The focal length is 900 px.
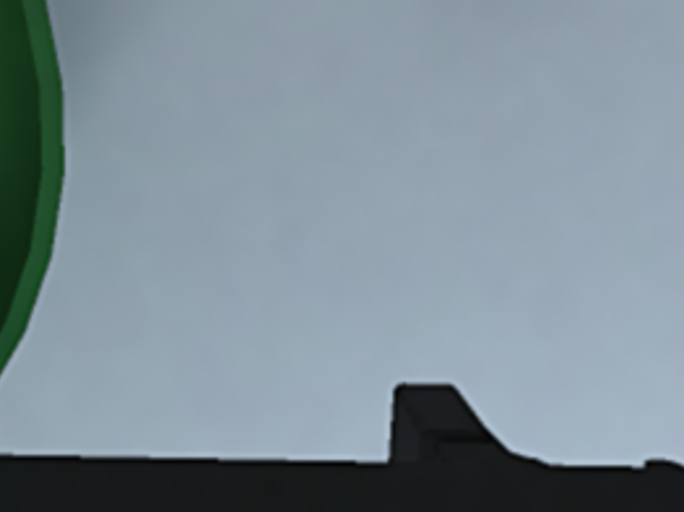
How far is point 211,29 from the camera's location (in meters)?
0.147

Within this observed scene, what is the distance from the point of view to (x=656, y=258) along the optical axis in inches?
6.61

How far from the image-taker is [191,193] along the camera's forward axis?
0.153m

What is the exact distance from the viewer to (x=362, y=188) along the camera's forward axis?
0.516 ft

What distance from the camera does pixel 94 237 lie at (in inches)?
6.00
